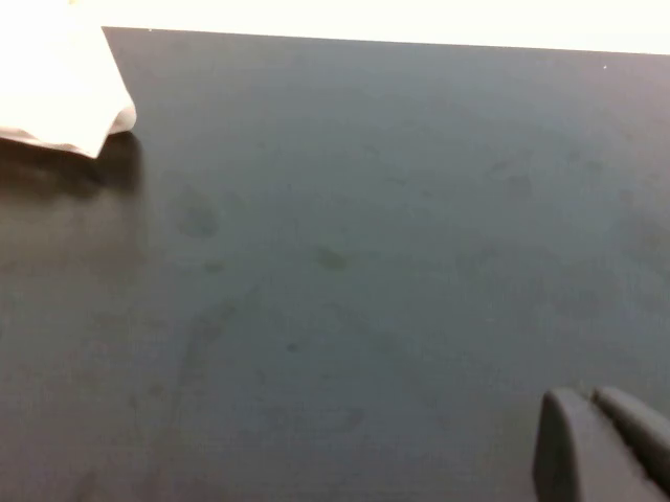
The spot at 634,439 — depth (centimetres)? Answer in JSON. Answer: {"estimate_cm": 9.5}
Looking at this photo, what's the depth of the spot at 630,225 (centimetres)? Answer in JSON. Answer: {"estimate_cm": 35.4}
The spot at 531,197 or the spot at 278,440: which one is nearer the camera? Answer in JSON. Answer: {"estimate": "spot at 278,440"}
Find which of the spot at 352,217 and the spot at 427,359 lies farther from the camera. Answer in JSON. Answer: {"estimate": "spot at 352,217"}
